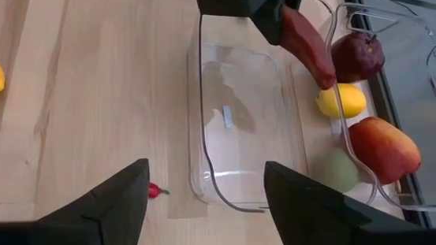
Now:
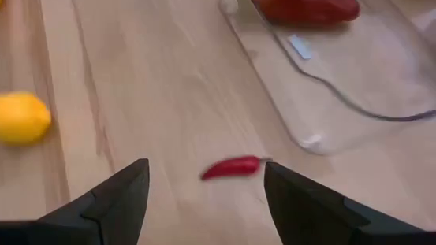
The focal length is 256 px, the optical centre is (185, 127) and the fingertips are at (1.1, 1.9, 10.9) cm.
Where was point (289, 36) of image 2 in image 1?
[224, 105]
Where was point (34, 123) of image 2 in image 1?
out of view
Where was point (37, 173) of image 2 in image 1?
out of view
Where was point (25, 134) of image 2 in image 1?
out of view
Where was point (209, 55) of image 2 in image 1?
[160, 92]
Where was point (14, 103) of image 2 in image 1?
out of view
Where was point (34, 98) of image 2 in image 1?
out of view
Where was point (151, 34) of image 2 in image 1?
[124, 51]
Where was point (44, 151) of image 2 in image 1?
out of view
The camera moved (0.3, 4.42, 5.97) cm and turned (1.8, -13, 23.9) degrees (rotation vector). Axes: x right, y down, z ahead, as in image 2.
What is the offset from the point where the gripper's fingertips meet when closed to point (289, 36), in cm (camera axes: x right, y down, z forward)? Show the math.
In image 1: (224, 105)
Lens distortion: small
Without the rotation = (224, 105) rotated by (-1.8, 13, -23.9) degrees = (273, 85)
Shift in y = 85 - 36 = 49 px
Pixels from centre = 85 - 127 = -42 px
Depth = (focal length * move down - pixels from centre * move ahead) / shift = (256 * 4.42 - (-42) * 5.97) / 49 = (1131.52 - (-250.74)) / 49 = 1382.26 / 49 = 28.2 cm
Right of the camera = (x - centre x) * depth / focal length = (289 - 185) * 28.2 / 256 = 11.5 cm
Down from the camera = (y - centre y) * depth / focal length = (36 - 127) * 28.2 / 256 = -10.0 cm
From the fingertips = (right, down, depth) - fingertips = (11.5, -10.0, 28.2) - (1.1, 1.9, 10.9) = (10.4, -11.9, 17.3) cm
Would closing now pinch that exact spot? no
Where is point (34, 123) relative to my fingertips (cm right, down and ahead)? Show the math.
In image 1: out of view, so can't triangulate
Estimated depth ~ 24.1 cm
Right of the camera ~ -14.4 cm
Down from the camera ~ -0.4 cm
From the fingertips = (right, down, depth) - fingertips = (-14.4, -0.4, 24.1) - (1.1, 1.9, 10.9) = (-15.5, -2.3, 13.2) cm
Would closing now pinch that exact spot? no
